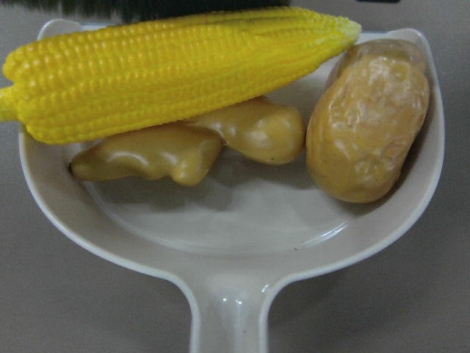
If you tore the picture into two strips with a vertical tear separating the lumpy brown potato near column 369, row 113 from the corn, which strip would the lumpy brown potato be on, the right or left strip?
Answer: Right.
In a list sorted by increasing x-coordinate, would an object exactly at the image centre come before or after the corn?
Answer: After.
Pushing the lumpy brown potato from its right side in the image, would it travel toward the edge or the middle of the photo?
Answer: The middle.
